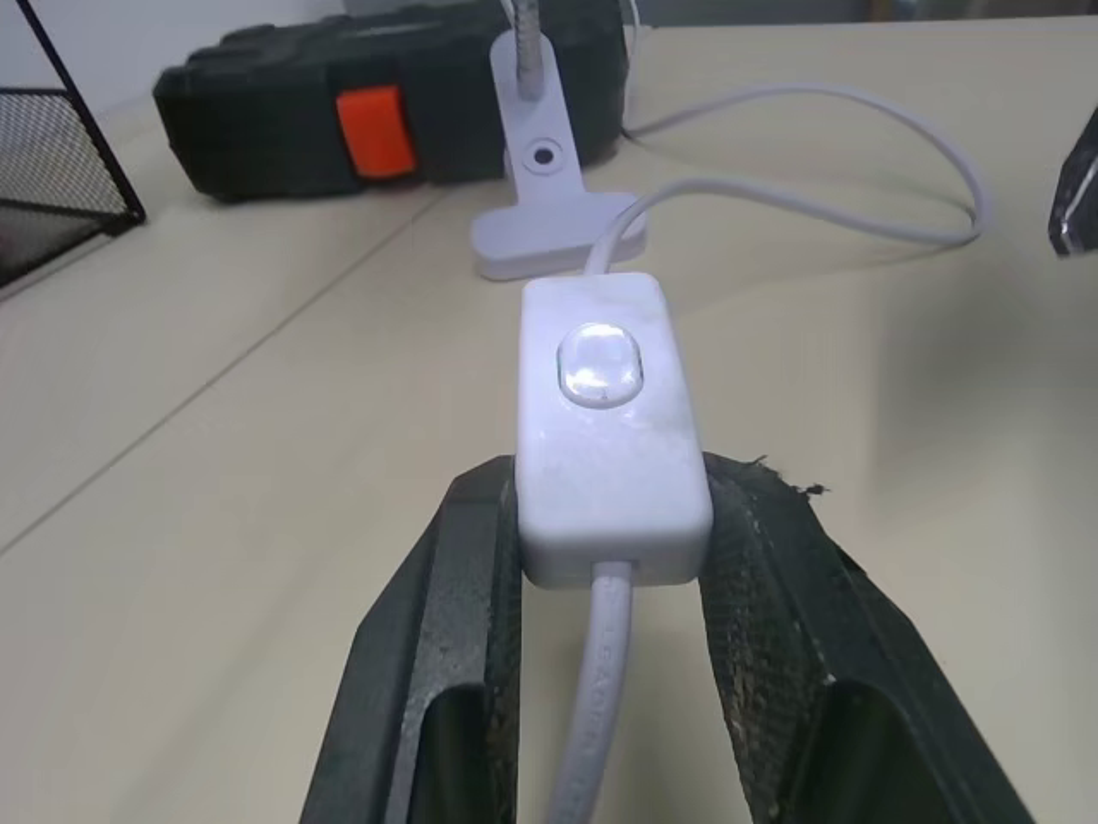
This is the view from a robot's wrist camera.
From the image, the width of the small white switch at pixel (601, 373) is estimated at 0.4 in.
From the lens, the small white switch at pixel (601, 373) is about 3.5 in away.
